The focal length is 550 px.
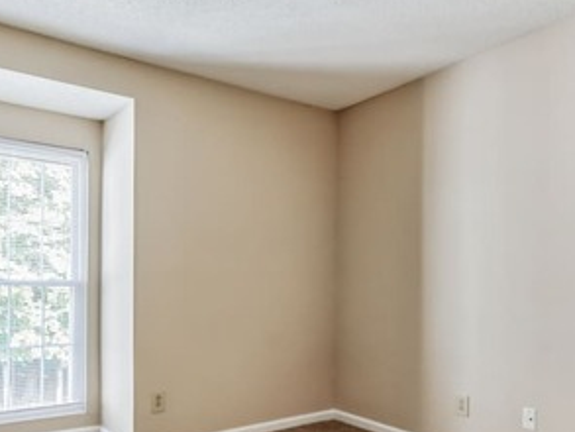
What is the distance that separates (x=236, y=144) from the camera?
401 centimetres

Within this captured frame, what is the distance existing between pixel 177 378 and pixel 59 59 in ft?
6.78

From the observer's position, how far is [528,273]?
119 inches

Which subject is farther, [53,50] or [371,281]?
[371,281]

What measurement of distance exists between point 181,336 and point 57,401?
996 millimetres

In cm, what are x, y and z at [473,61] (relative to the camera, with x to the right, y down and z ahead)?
(113, -91, 351)

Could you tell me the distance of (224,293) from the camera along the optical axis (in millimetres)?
3816

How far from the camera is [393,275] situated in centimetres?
390

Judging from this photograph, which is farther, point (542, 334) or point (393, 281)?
point (393, 281)

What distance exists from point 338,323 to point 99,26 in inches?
105

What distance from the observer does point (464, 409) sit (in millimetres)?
3274

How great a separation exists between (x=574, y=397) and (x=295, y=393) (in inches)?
78.4

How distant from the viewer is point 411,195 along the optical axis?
3.84 metres

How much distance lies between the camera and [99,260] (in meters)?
3.88

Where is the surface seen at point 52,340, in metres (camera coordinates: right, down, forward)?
(-1.62, 0.87, 3.66)

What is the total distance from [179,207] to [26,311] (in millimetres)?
1237

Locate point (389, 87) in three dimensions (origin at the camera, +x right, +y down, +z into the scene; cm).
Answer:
(72, -88, 406)

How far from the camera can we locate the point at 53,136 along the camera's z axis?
380 cm

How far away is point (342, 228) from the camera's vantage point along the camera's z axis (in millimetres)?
4419

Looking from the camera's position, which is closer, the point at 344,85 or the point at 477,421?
the point at 477,421

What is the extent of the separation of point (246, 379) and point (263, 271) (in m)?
0.80
